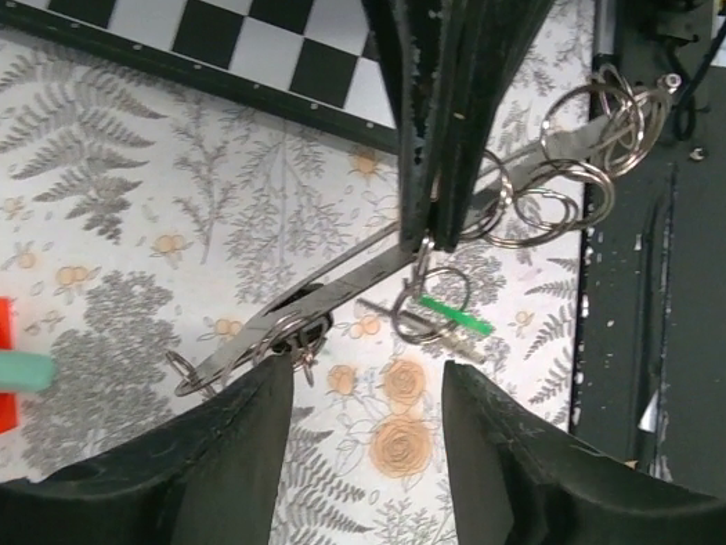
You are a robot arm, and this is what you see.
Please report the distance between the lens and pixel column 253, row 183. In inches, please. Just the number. 14.8
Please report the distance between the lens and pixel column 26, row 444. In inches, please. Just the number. 13.5
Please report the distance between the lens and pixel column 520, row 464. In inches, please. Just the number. 3.2
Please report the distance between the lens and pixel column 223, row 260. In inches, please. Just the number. 14.5
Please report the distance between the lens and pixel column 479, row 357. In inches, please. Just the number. 14.7
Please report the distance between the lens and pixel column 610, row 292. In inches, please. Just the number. 15.9
